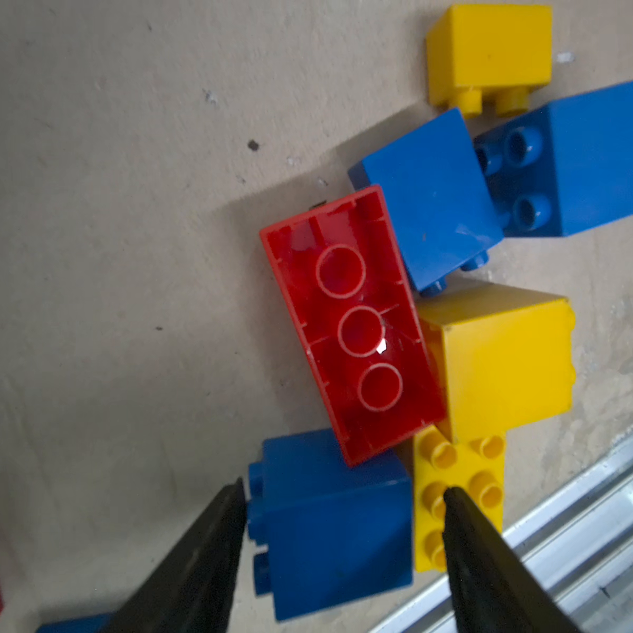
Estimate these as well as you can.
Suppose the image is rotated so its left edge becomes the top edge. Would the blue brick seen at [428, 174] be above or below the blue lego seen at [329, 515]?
below
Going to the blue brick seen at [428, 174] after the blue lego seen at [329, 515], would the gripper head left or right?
right
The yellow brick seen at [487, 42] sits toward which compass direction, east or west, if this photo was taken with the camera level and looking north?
east
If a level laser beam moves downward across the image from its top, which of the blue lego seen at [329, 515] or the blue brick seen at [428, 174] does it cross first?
the blue brick
